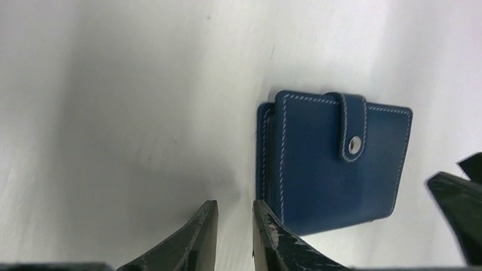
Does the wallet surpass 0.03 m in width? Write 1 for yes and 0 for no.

1

